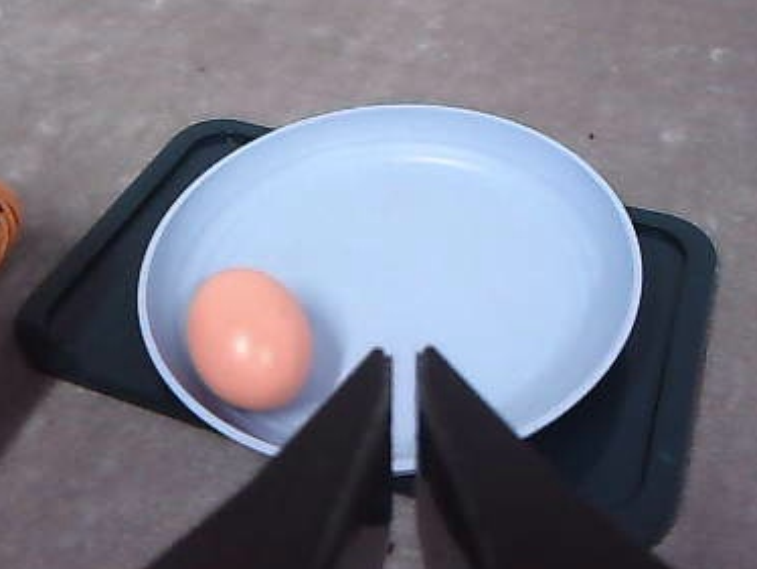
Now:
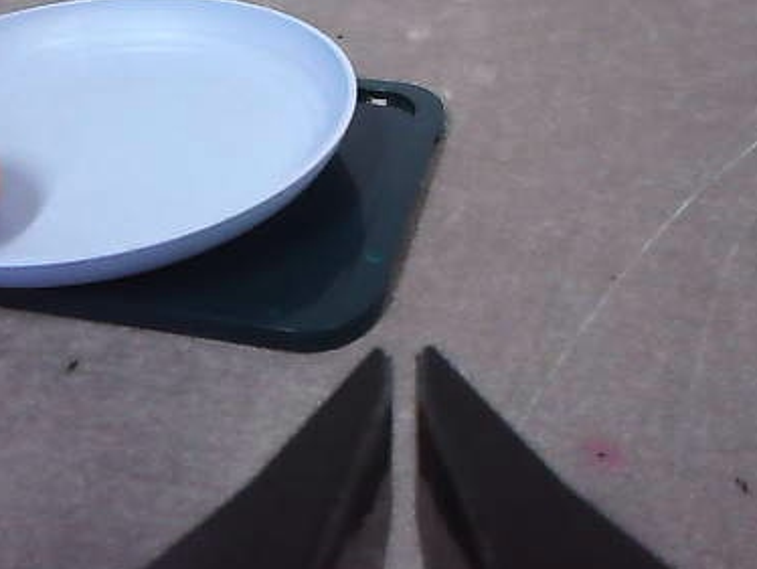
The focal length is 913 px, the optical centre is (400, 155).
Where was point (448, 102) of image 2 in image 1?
[715, 236]
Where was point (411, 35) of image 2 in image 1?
[666, 138]
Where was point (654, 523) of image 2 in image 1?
out of view
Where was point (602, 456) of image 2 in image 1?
out of view
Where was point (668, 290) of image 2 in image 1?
out of view
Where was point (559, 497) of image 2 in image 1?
on the gripper
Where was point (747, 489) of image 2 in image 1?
out of view
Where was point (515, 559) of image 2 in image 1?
on the gripper
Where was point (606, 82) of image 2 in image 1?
out of view
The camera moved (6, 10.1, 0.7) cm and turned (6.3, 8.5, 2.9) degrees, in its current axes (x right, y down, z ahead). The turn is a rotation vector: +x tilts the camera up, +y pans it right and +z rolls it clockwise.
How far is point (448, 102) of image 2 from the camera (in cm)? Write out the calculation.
Match in image 1: (715, 236)
Lens distortion: small
Without the rotation = (715, 236) rotated by (-6.3, -8.5, -2.9) degrees = (579, 321)
Shift in y = 321 - 102 = 219 px
Pixels from centre = 321 - 155 = 166 px
Depth = (focal length * move down - pixels from centre * move ahead) / shift = (913 * 10.1 - 166 * 0.7) / 219 = (9221.3 - 116.2) / 219 = 9105.1 / 219 = 41.6 cm
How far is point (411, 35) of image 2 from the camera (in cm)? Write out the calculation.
Match in image 1: (666, 138)
Lens distortion: small
Without the rotation = (666, 138) rotated by (-6.3, -8.5, -2.9) degrees = (526, 228)
Shift in y = 228 - 35 = 193 px
Pixels from centre = 228 - 155 = 73 px
Depth = (focal length * move down - pixels from centre * move ahead) / shift = (913 * 10.1 - 73 * 0.7) / 193 = (9221.3 - 51.1) / 193 = 9170.2 / 193 = 47.5 cm
